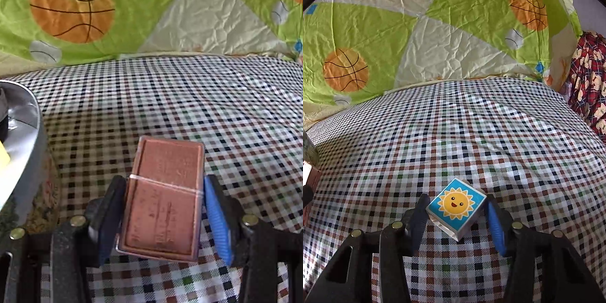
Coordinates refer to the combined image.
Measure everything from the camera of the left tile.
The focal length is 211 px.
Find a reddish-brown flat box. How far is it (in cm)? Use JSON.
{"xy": [166, 222], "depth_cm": 10.2}
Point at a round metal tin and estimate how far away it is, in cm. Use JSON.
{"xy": [41, 140], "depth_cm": 13.2}
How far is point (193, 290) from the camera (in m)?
0.110
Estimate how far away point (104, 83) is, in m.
0.335
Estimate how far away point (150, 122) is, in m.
0.259
